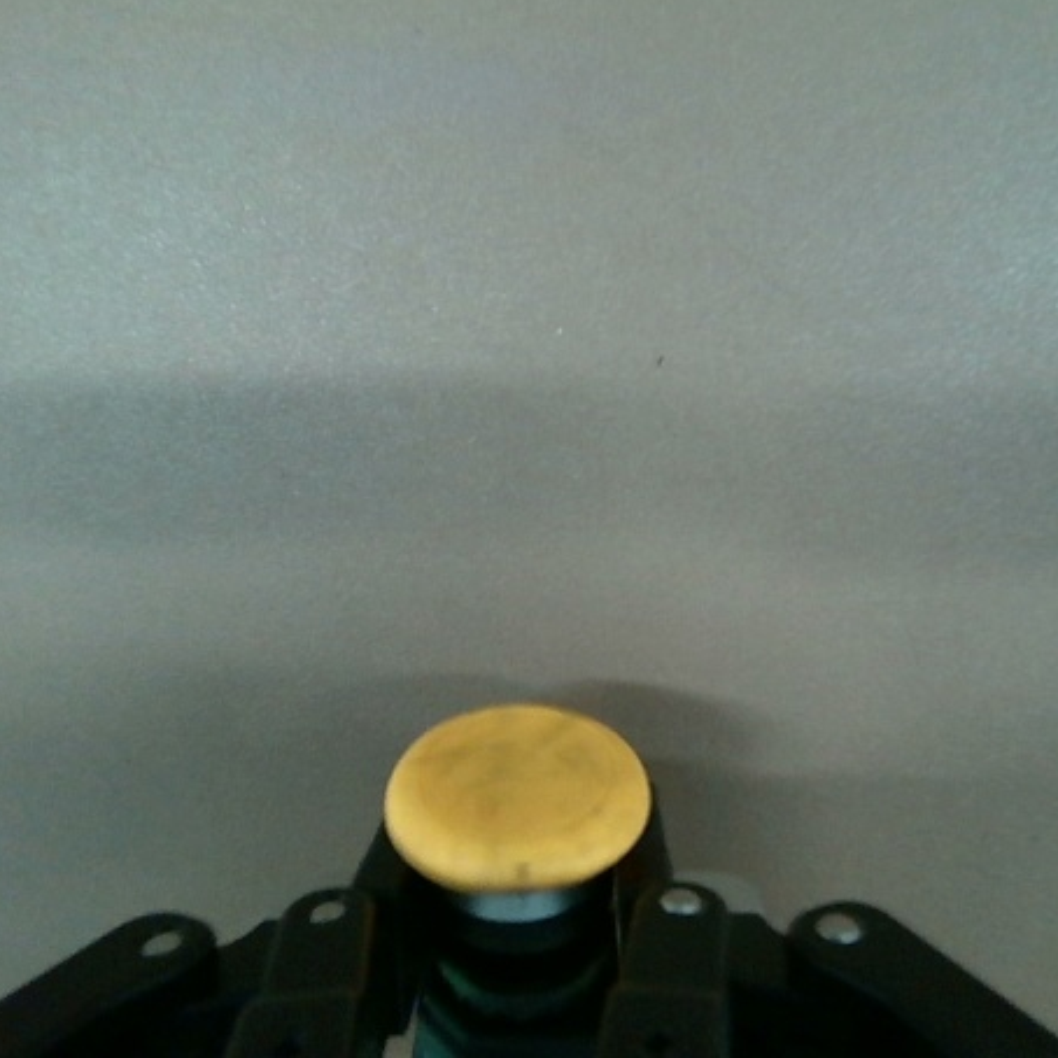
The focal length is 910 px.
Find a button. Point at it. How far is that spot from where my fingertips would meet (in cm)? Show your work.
Where the fingertips would meet: pixel (526, 830), depth ~ 16.4 cm
Button: pixel (520, 795), depth ~ 13.3 cm
Ahead = object depth - fingertip depth = 13.3 - 16.4 = -3.1 cm
Right of the fingertips ~ 0.1 cm
Down from the fingertips ~ -1.7 cm
Straight-line distance = sqrt(ahead**2 + right**2 + down**2) = sqrt((-3.1)**2 + 0.1**2 + (-1.7)**2) = 3.5 cm
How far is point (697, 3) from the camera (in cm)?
14.9
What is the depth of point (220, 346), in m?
0.168
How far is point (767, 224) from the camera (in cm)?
15.2
